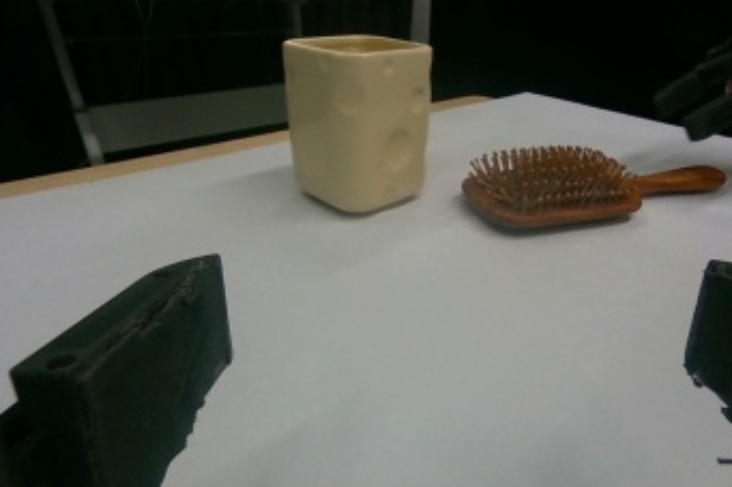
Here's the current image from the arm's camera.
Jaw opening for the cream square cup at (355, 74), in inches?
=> 3.9 in
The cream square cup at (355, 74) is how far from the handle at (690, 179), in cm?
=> 29.2 cm
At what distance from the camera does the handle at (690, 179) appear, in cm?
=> 39.0 cm
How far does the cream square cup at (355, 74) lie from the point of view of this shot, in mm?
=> 283 mm
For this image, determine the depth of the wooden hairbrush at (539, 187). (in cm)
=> 33.3 cm
